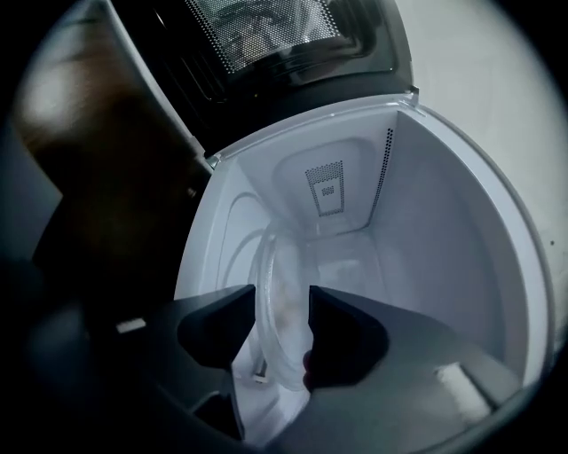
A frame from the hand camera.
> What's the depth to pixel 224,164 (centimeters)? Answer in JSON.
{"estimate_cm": 13.5}
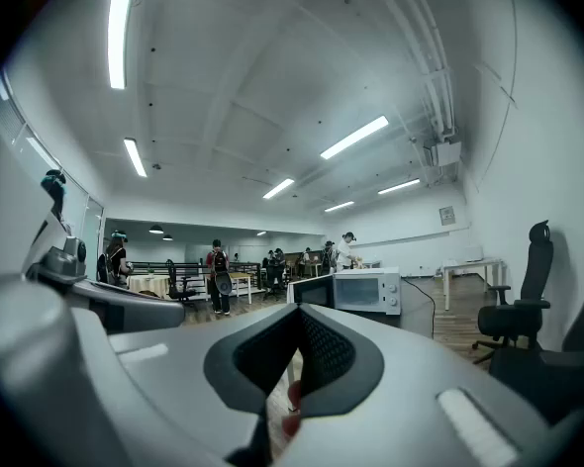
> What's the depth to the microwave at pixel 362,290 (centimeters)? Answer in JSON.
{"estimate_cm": 88.3}
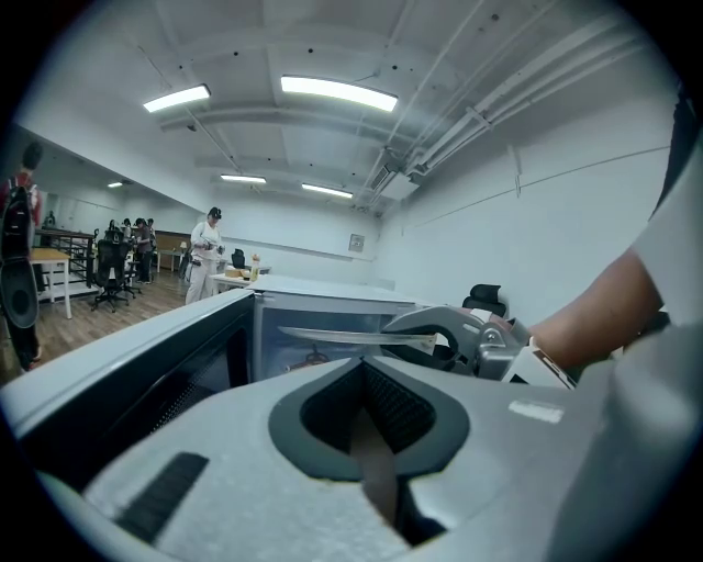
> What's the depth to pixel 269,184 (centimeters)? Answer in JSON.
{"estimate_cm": 402.5}
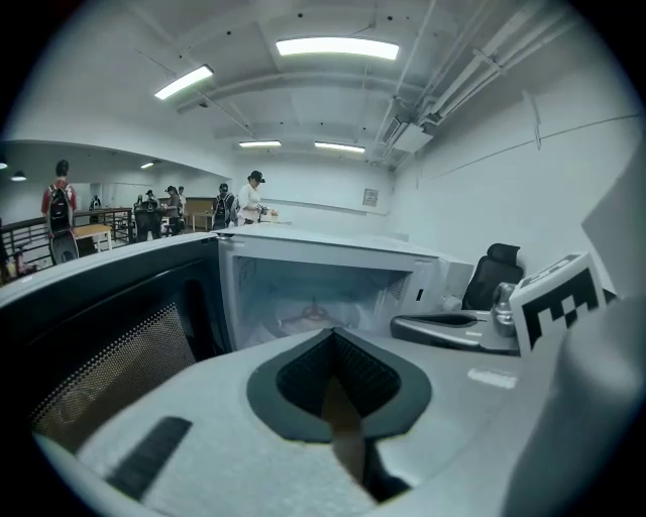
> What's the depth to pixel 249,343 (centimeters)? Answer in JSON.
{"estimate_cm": 24.1}
